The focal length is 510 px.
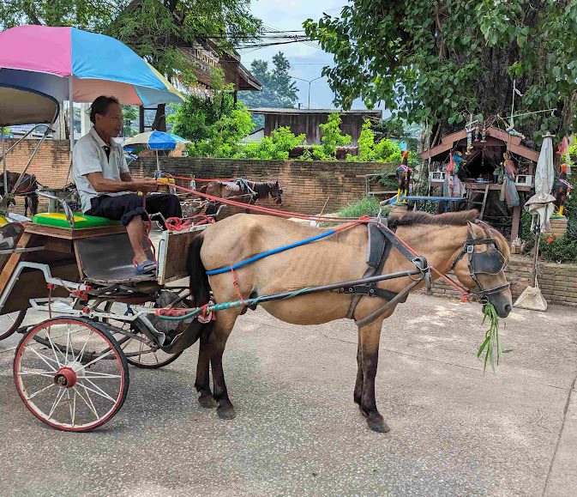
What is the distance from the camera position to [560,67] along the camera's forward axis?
6836 mm

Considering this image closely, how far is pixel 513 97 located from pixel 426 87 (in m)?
1.61

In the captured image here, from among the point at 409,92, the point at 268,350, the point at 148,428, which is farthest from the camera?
the point at 409,92

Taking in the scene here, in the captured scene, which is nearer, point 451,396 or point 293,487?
point 293,487

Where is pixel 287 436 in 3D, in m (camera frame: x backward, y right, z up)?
(-3.78, -0.01, -1.39)

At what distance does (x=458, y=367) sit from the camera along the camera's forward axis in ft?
17.1

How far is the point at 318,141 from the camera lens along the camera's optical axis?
30547mm

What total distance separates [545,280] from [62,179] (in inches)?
589

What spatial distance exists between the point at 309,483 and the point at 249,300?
1.30 metres

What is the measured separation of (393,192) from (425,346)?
7.90m

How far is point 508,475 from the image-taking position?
3377 mm

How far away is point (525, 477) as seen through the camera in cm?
337

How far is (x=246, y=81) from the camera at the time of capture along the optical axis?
28562 millimetres

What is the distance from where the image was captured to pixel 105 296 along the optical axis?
154 inches

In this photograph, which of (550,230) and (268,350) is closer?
(268,350)

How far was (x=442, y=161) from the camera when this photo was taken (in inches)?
387

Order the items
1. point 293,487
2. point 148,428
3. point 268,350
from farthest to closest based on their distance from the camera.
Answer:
point 268,350 → point 148,428 → point 293,487

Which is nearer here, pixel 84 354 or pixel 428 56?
pixel 84 354

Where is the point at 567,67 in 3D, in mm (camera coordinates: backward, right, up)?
(-6832, 3729, 2421)

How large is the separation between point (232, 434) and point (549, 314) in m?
5.41

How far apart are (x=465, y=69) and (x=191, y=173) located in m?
9.45

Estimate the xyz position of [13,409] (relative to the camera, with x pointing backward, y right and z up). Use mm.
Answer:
(-4047, -2181, -1271)

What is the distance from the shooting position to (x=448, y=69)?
9.24 m
